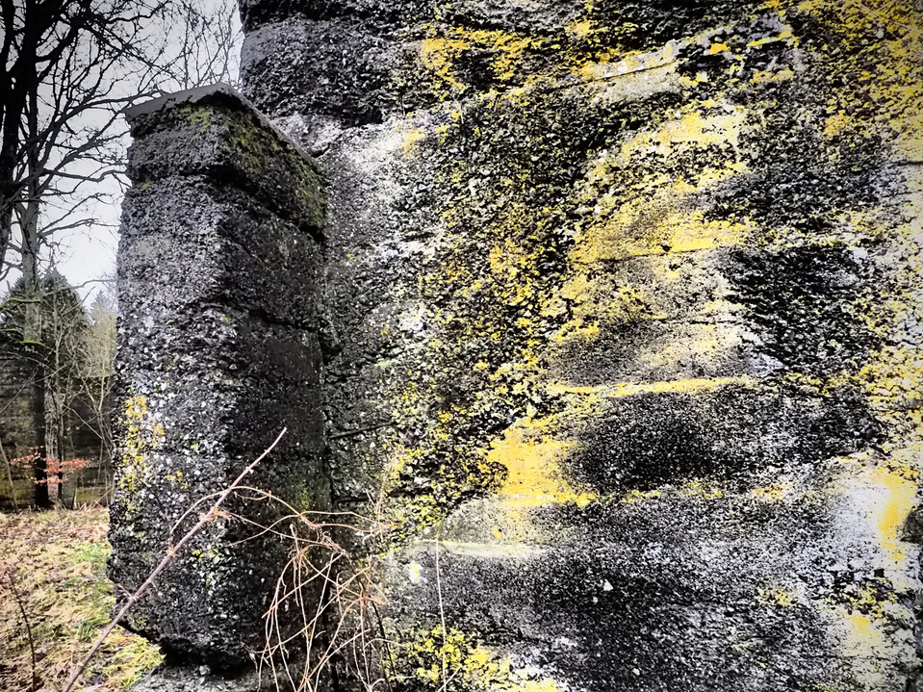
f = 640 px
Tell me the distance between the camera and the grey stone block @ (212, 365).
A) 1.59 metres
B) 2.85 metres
A
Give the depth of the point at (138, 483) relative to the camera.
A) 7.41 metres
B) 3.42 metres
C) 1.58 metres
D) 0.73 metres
C
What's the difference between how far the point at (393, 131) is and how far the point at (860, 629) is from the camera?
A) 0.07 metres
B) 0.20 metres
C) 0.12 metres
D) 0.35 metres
D
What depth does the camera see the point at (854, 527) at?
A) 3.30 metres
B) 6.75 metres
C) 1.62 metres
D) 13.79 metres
C
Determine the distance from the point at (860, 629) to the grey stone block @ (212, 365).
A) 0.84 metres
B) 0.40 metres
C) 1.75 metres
C
